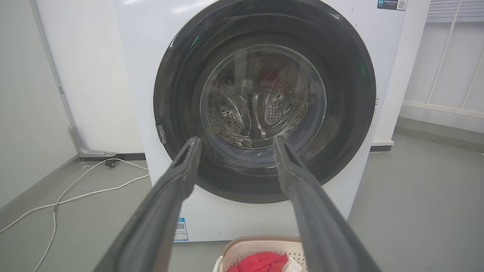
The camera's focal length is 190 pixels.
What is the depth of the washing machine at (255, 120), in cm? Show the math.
Real size ≈ 59.6 cm
Opposite edges: (137, 120), (377, 120)
Size in the image = 377 − 137 = 240 px
Depth = focal length × real size ÷ size in the image = 190 × 59.6 ÷ 240 = 47.2 cm
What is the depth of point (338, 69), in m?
0.388
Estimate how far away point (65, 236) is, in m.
0.673
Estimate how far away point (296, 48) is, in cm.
38.3
